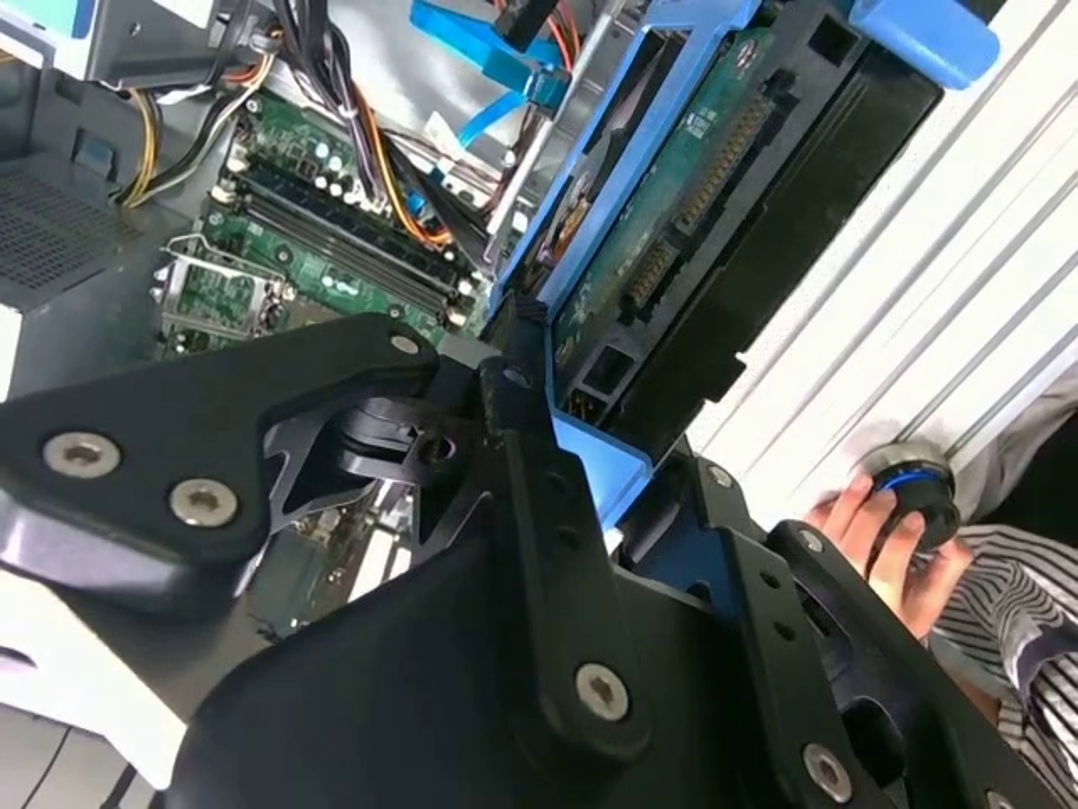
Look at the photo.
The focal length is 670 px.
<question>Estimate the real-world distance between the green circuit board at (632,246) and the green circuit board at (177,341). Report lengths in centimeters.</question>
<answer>39 centimetres.</answer>
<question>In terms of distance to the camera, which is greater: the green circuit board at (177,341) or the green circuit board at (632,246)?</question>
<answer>The green circuit board at (177,341).</answer>
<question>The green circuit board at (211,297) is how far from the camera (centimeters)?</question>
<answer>42 centimetres.</answer>
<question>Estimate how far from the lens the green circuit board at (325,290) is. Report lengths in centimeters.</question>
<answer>42 centimetres.</answer>
